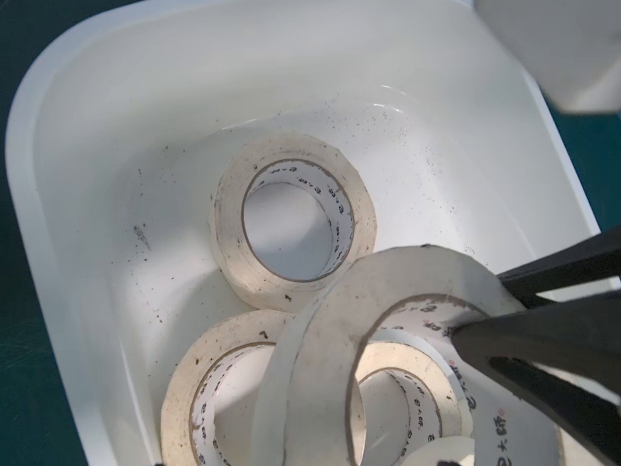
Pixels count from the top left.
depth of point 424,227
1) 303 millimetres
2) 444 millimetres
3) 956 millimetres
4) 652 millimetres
1
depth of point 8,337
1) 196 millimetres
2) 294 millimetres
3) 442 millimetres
1
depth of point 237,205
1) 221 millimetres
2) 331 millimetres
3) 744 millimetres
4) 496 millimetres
1
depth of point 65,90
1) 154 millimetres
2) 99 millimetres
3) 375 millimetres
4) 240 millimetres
1
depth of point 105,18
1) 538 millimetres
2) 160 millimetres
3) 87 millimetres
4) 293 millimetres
2
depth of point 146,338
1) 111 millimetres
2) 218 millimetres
2
